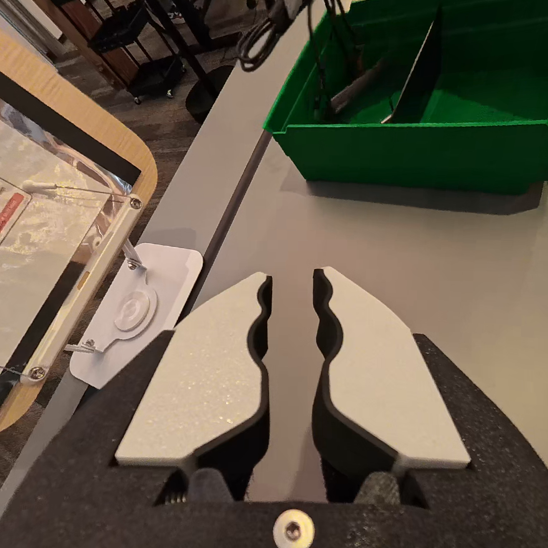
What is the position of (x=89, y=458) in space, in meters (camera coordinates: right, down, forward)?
(-0.034, 0.035, 0.063)

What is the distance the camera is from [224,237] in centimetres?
51.0

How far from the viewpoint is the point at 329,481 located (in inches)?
11.42

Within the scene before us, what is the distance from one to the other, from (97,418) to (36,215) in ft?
1.11

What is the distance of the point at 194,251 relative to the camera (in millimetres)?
511

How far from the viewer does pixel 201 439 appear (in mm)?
65

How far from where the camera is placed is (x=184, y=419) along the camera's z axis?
2.73 inches

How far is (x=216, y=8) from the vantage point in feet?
8.99

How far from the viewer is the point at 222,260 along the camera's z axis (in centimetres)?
48.2

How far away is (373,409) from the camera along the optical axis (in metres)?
0.07

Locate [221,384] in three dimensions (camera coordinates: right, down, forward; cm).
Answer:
(-1.2, 2.6, 7.7)

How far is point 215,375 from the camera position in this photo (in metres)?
0.08

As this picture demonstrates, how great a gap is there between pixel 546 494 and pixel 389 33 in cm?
53.9

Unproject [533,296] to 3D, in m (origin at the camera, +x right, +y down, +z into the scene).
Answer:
(0.235, 0.022, 0.287)

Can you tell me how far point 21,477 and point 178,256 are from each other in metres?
0.36
